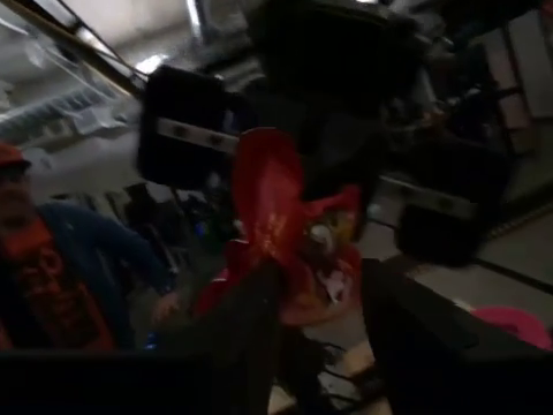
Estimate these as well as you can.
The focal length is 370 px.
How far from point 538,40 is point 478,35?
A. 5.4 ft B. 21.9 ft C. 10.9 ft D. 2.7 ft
D. 2.7 ft
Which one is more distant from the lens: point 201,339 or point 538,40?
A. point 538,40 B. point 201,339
A. point 538,40
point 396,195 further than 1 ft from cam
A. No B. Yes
A. No
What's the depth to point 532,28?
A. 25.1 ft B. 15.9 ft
B. 15.9 ft
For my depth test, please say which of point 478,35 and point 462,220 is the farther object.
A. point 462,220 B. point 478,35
B. point 478,35
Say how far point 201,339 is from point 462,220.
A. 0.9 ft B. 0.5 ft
B. 0.5 ft
